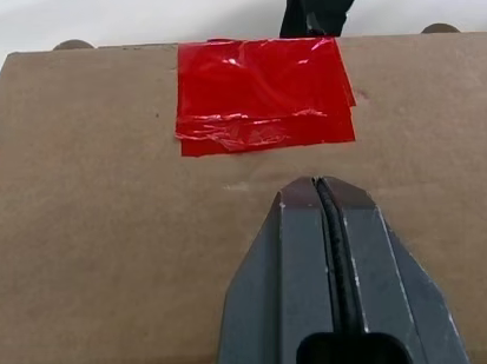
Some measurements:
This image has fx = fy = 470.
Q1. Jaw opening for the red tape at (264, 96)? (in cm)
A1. 4.7 centimetres

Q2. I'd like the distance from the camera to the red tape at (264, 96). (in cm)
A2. 12.3 centimetres

